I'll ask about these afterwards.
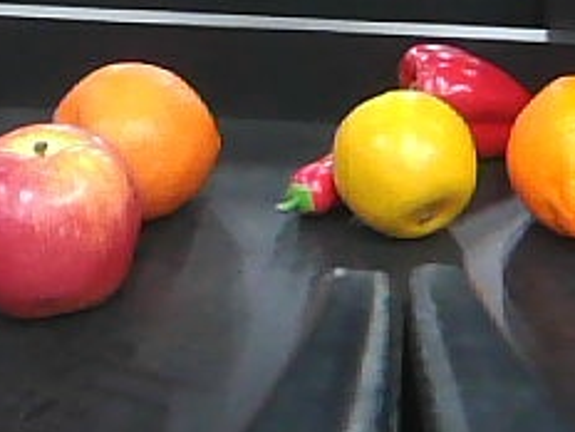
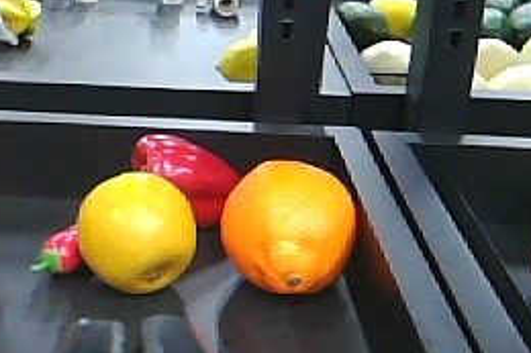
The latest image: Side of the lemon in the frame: left.
